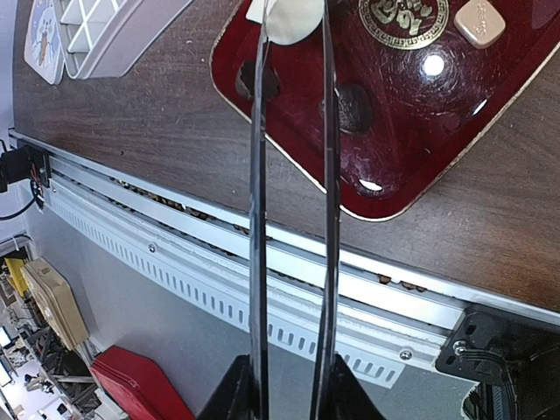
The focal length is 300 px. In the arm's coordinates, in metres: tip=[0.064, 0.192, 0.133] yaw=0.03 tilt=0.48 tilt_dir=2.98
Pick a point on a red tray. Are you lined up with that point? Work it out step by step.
Red tray: at (430, 118)
Going straight down, the gripper lands at: (371, 232)
Error right in the image ≈ 0.034 m
Error up in the image ≈ 0.079 m
Image right, in the arm's axes = (cos(yaw), sin(yaw)) = (cos(0.03), sin(0.03)) = (1.000, 0.030)
Image up, in the arm's axes = (-sin(yaw), cos(yaw)) = (-0.030, 1.000)
Move = error right × image right + error up × image up = 0.034 × (1.000, 0.030) + 0.079 × (-0.030, 1.000) = (0.032, 0.080) m
Target = tip + move = (0.064, 0.192) + (0.032, 0.080) = (0.096, 0.272) m
Distance to move = √(0.032² + 0.080²) = 0.086 m
Lined up (within 0.02 m)? 0.086 ≥ 0.02, so no
